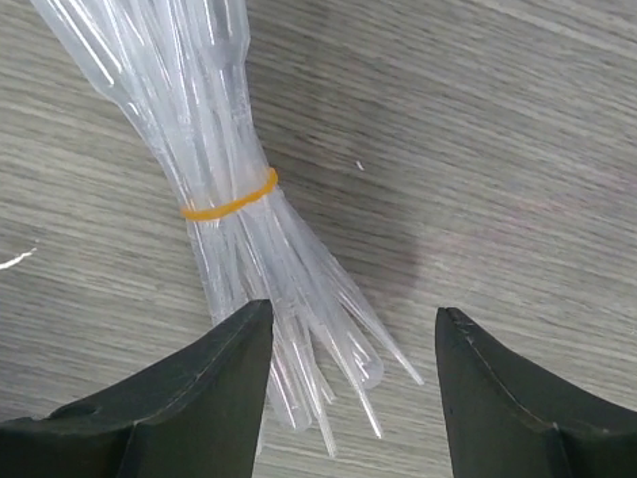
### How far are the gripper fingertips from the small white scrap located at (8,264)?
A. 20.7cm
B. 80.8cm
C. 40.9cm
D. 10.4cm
D

